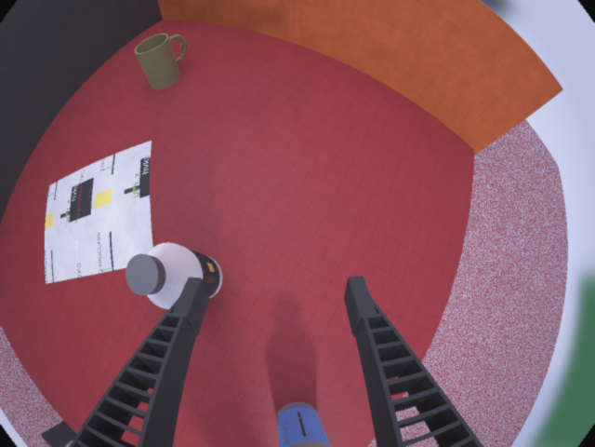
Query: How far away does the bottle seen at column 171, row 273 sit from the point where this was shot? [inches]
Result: It's about 6.0 inches away.
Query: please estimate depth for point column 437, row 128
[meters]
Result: That's 0.401 meters.
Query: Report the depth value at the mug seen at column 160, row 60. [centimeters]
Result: It's 27.7 centimeters away.
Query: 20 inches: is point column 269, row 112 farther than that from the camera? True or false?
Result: False.
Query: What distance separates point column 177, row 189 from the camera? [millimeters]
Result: I'd estimate 299 millimeters.
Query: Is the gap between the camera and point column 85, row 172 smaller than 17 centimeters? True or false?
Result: False.
